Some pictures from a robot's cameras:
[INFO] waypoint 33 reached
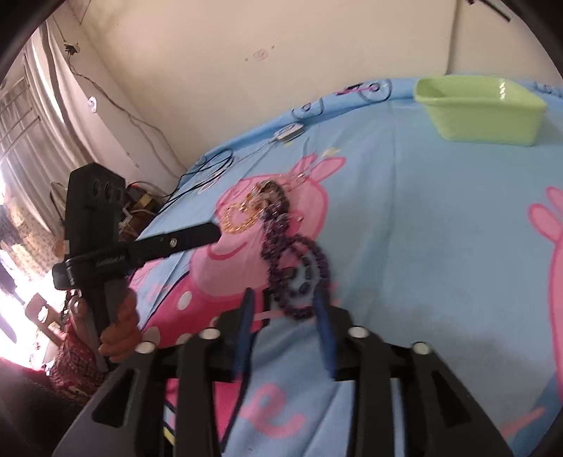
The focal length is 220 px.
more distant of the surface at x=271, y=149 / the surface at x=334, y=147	the surface at x=271, y=149
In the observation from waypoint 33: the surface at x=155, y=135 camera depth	67.9 cm
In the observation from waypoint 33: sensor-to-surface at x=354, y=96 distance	34.0 cm
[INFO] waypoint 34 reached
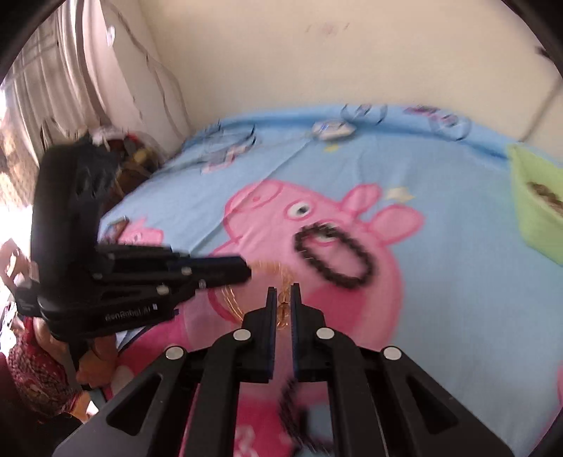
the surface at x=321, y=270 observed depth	16.2 cm
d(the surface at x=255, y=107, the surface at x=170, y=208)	33.8 cm
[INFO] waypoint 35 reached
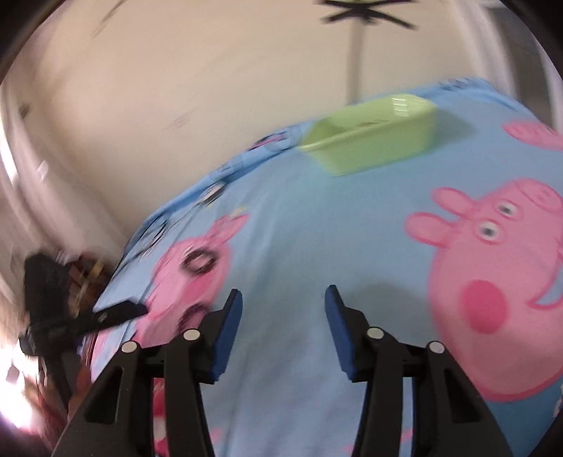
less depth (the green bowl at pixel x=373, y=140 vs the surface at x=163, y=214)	the green bowl at pixel x=373, y=140
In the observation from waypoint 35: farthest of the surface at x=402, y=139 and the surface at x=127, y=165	the surface at x=127, y=165
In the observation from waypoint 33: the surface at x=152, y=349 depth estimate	6.4 cm
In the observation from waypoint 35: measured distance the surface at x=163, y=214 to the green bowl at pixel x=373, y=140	65.1 cm
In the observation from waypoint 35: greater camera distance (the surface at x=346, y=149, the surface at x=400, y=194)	the surface at x=346, y=149
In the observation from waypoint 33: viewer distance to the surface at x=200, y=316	18.7 cm
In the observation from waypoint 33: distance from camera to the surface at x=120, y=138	58.6 cm
